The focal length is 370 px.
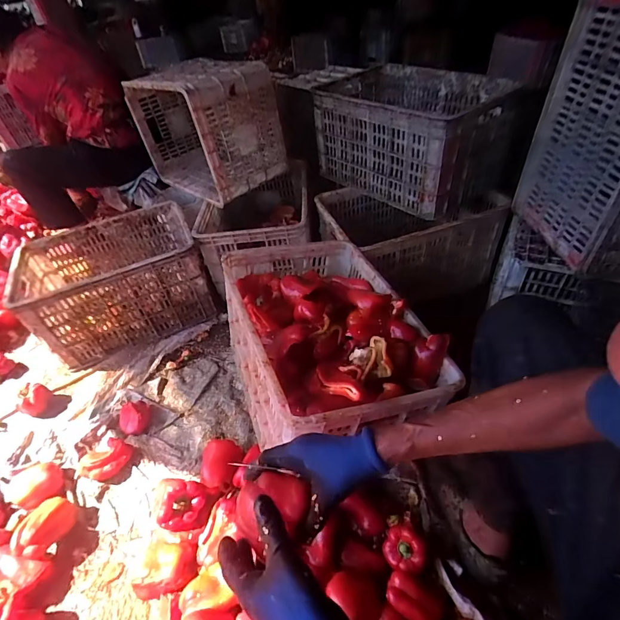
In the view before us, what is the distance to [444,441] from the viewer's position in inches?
17.15

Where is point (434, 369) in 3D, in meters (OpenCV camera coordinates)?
(0.245, 0.117, 0.733)

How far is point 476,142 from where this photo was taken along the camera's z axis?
0.981 meters

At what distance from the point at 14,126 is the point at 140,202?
128.1 centimetres

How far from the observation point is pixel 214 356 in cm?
117.5

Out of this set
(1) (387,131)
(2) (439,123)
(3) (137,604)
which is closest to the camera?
(3) (137,604)

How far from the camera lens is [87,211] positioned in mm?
1977

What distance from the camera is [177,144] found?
1548 mm

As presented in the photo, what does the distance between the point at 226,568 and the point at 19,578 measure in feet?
2.079

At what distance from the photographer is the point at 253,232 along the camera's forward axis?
3.697 ft

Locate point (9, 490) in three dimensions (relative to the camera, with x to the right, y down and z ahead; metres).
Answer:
(-0.711, 0.428, 0.880)

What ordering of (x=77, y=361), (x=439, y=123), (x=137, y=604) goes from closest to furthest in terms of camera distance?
1. (x=137, y=604)
2. (x=439, y=123)
3. (x=77, y=361)

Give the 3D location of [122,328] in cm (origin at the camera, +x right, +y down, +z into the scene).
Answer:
(-60.5, 6.1, 120.2)

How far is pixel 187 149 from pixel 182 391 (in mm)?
1040

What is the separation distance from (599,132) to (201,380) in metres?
1.108

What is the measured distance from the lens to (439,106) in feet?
3.955

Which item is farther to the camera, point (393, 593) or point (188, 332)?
point (188, 332)

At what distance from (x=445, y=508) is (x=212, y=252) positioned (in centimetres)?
93.4

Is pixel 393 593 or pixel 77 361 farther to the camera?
pixel 77 361

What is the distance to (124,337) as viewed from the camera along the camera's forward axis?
1222mm

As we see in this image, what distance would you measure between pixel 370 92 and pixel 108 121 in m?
0.975

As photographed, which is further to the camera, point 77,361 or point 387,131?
point 77,361

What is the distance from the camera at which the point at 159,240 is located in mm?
1431
